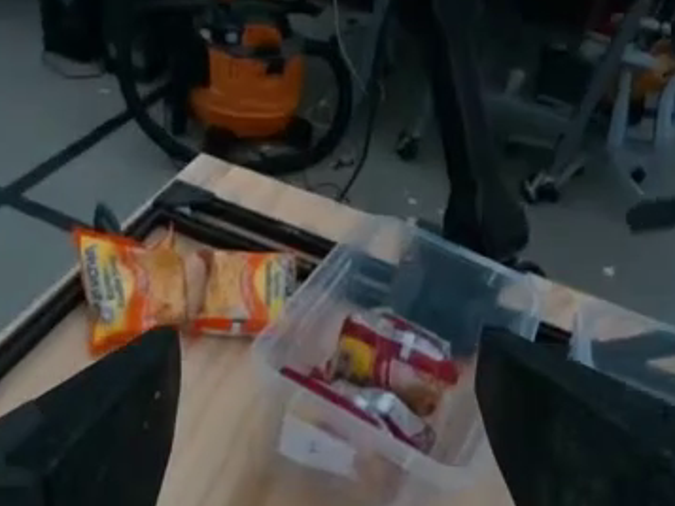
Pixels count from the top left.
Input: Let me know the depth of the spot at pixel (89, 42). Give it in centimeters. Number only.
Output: 292.3
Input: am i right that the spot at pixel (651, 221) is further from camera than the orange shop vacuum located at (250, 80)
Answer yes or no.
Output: No.
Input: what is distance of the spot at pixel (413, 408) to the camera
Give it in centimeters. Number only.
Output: 54.9
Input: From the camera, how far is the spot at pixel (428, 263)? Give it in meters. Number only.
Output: 0.629
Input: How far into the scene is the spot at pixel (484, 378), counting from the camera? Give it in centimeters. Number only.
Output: 10.6
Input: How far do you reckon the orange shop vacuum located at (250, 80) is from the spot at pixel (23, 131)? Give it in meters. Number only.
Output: 0.957
